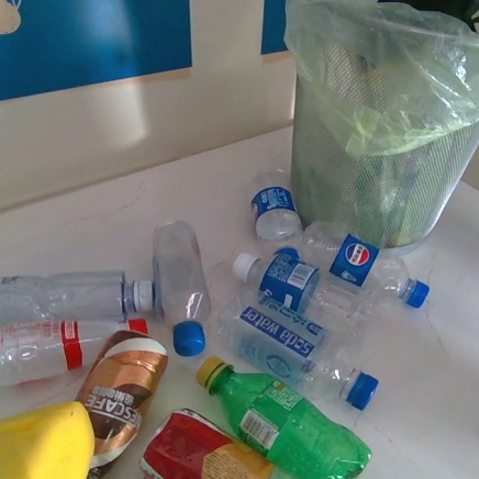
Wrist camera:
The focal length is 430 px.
Input: If the robot finishes with the cap seen at (211, 374) and moves on to the liner, is its sideways motion in the image to the right or left?
Output: right
Input: Which side of centre would the liner appear on in a copy of this photo wrongly mirrored left-to-right once, left or right?
Output: left
Input: Which side of the photo, bottom or top, should a crop start from so that the liner disappears before the red-labelled bottle seen at (205, 467)?
Output: top
Input: Would a leftward swipe starting at the green bottle seen at (293, 426), as seen by the camera, head toward the cap seen at (211, 374)?
Output: yes
Input: A sideways reach starts at the plastic bottles seen at (288, 283) and ends at the red-labelled bottle seen at (205, 467). Which image direction is that, right or left?
Output: left
Input: A scanner reads this picture one horizontal line at a time, beginning with the top line. Which of the liner or the red-labelled bottle seen at (205, 467) does it reach first?
Output: the liner
